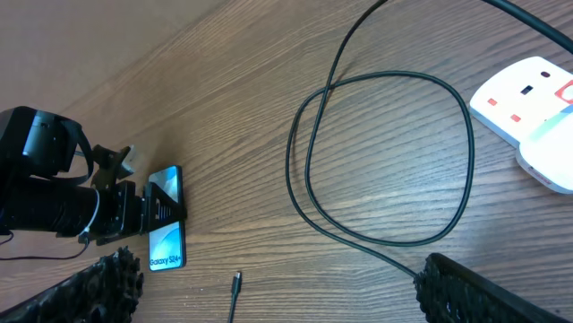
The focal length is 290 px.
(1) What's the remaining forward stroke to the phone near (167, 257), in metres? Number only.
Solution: 0.263
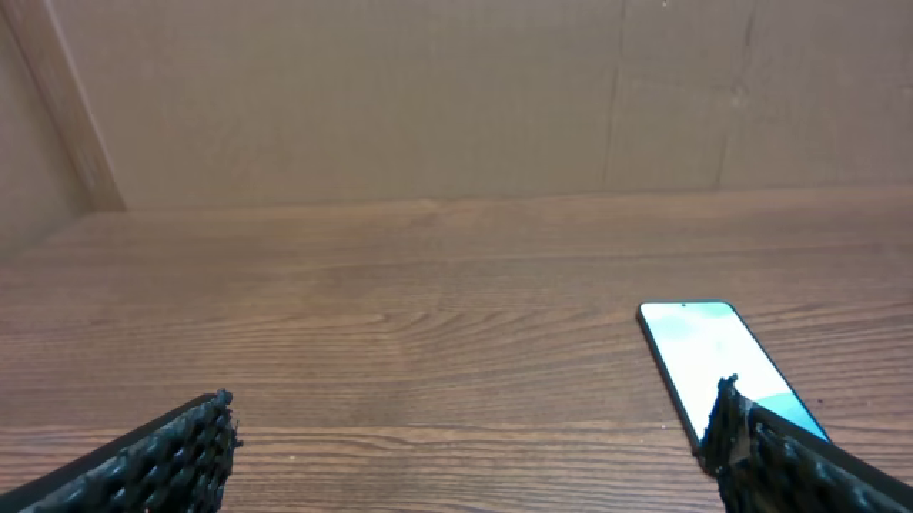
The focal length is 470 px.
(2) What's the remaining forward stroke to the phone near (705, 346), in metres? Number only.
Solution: 0.204
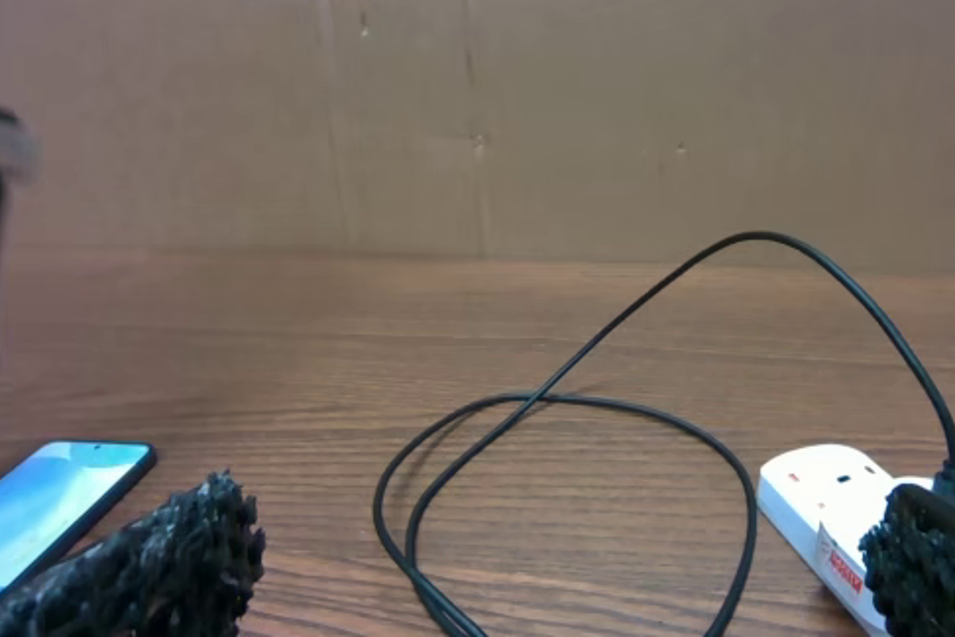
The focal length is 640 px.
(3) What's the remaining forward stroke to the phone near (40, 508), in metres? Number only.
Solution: 0.184
